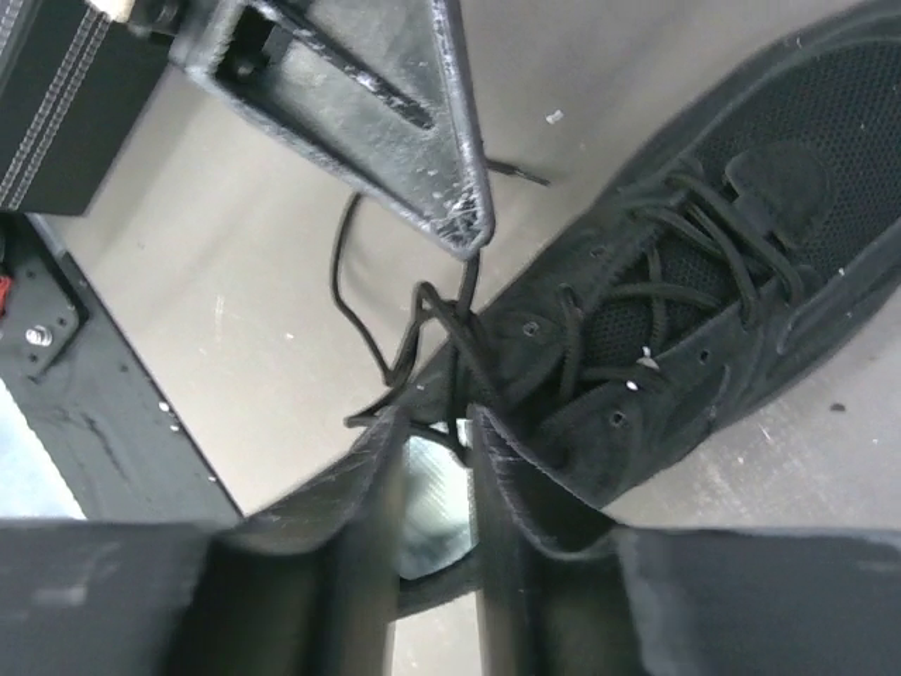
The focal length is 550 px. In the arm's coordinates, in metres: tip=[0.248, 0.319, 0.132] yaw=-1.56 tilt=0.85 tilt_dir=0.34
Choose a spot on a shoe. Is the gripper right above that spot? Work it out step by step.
Shoe: pixel (675, 268)
Where the gripper would land: (458, 405)
Gap right in the image: about 0.059 m
Gap up in the image: about 0.040 m
Image right, in the arm's axes = (cos(yaw), sin(yaw)) = (cos(-1.56), sin(-1.56)) = (0.011, -1.000)
Image up, in the arm's axes = (-sin(yaw), cos(yaw)) = (1.000, 0.011)
Move = gap right * image right + gap up * image up = 0.059 * (0.011, -1.000) + 0.040 * (1.000, 0.011) = (0.041, -0.059) m
Goal = tip + move = (0.248, 0.319) + (0.041, -0.059) = (0.289, 0.260) m
Length of the move = sqrt(0.041^2 + (-0.059)^2) = 0.072 m
Lined up (within 0.02 m)? 0.072 >= 0.02, so no
